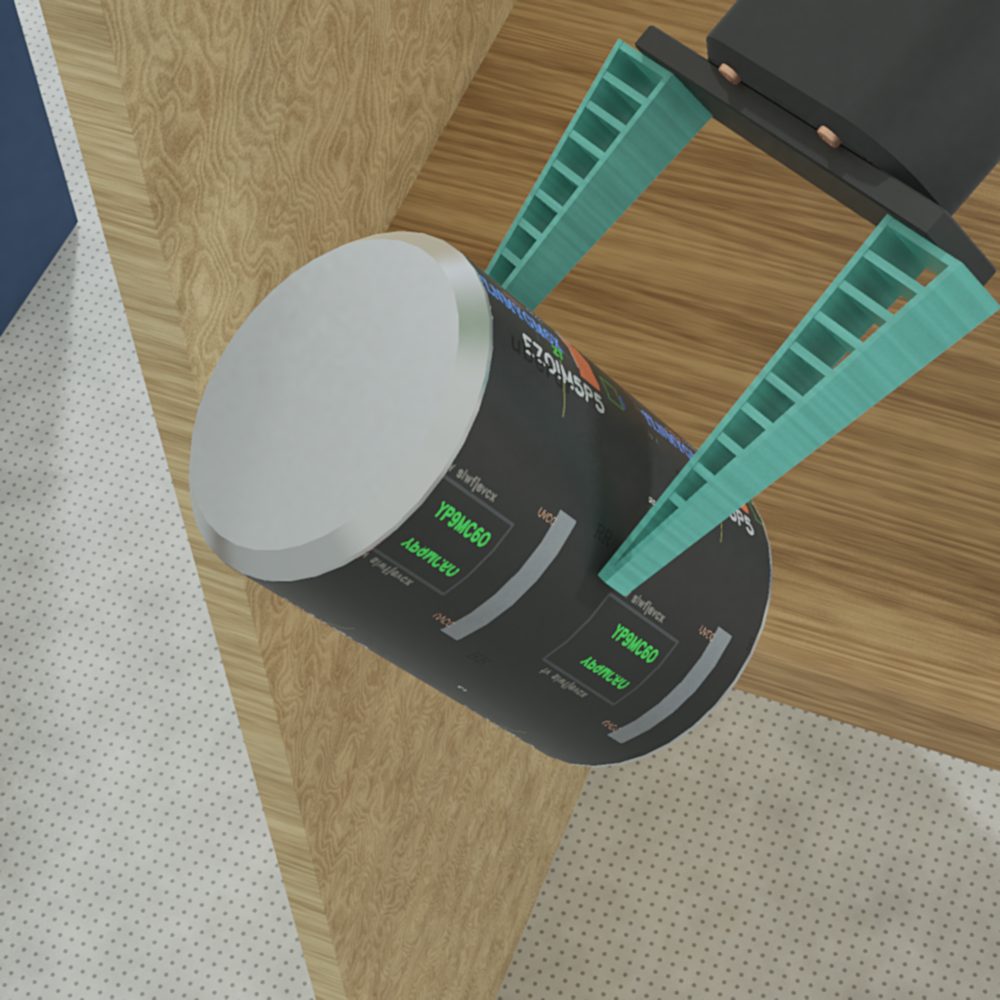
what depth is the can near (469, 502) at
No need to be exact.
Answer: 0.38 m.
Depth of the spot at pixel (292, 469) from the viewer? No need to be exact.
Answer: Roughly 0.40 m from the viewpoint.
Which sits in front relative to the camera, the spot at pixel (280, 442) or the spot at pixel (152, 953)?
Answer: The spot at pixel (280, 442) is closer to the camera.
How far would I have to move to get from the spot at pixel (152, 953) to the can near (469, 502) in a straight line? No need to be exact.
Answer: I'd say 1.26 m.
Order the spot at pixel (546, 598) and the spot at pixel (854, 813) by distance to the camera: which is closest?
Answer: The spot at pixel (546, 598), by the look of it.
